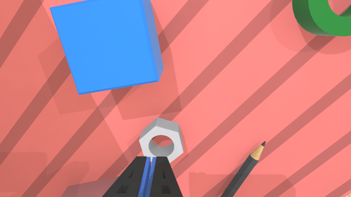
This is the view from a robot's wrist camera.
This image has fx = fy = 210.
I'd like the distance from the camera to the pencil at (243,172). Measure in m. Around 0.182 m.
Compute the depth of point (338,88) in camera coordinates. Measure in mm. Around 166 mm.
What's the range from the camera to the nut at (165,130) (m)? Around 0.160 m.
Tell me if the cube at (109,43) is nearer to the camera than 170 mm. Yes.
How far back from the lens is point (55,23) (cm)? Around 10.7 cm.
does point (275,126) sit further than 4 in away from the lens Yes.
